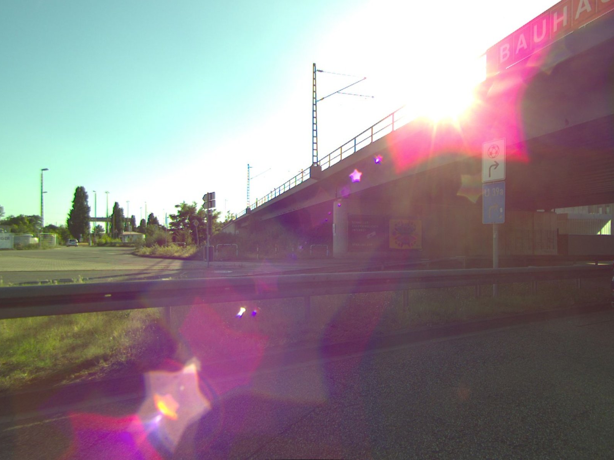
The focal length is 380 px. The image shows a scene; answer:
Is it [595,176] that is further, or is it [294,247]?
[294,247]

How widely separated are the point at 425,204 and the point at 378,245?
6.34m

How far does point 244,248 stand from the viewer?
3274 centimetres

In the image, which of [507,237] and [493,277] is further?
[507,237]

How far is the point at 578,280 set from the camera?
34.0 feet

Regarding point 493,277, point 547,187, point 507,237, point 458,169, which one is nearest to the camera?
point 493,277

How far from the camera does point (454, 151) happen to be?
57.6ft

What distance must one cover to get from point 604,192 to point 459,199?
36.2 feet

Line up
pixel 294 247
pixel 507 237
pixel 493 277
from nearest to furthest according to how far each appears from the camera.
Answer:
pixel 493 277, pixel 294 247, pixel 507 237

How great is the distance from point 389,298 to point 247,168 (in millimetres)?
66258

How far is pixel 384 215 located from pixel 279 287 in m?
28.0

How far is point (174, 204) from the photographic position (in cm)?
5490

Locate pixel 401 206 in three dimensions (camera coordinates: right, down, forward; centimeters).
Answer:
(828, -200, 3300)

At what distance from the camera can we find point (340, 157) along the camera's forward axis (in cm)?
2590

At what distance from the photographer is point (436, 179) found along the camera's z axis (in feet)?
77.7

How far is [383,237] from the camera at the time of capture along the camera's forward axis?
31948mm

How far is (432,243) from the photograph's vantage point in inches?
1354

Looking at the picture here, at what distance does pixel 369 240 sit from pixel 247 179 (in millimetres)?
43995

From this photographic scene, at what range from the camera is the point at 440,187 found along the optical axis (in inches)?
1101

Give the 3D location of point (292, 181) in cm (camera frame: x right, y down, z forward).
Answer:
(-140, -472, 3856)

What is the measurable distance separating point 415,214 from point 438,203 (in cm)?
352

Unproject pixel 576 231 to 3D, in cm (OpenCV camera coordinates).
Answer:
(3214, 21, 4454)
